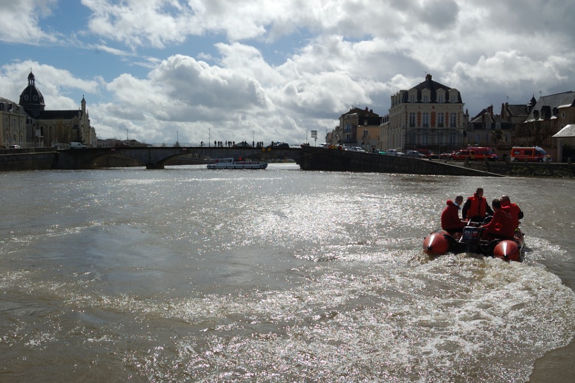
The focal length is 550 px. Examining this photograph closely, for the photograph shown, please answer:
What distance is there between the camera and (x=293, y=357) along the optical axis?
7.48m

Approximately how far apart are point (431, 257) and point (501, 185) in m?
30.0

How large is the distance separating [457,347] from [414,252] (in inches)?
260

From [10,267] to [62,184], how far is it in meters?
30.8

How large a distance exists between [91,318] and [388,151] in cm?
6460

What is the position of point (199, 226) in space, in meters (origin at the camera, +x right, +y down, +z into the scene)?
(-3.23, 1.27, 20.02)

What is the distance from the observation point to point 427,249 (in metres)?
13.4

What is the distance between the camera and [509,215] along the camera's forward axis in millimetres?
13156

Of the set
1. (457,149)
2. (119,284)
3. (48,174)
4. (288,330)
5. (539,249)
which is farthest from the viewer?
(457,149)

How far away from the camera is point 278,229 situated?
19250 mm

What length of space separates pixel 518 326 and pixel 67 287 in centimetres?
838

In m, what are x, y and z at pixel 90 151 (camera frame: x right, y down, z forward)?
(-28.22, -5.70, 78.38)

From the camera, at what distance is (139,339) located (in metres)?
8.10

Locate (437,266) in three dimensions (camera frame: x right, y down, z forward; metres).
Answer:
(3.44, 1.72, 12.61)

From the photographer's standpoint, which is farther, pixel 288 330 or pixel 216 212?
pixel 216 212

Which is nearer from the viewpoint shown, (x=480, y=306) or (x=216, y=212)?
(x=480, y=306)

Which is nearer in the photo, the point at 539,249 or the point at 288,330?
the point at 288,330

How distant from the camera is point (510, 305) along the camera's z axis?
31.9 feet

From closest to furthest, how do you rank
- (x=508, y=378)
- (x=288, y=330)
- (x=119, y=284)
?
(x=508, y=378) → (x=288, y=330) → (x=119, y=284)

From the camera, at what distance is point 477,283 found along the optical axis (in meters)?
11.2

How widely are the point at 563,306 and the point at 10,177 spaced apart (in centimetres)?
4996

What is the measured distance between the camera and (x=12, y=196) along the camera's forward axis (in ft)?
101

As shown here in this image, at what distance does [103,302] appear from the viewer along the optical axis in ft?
32.6
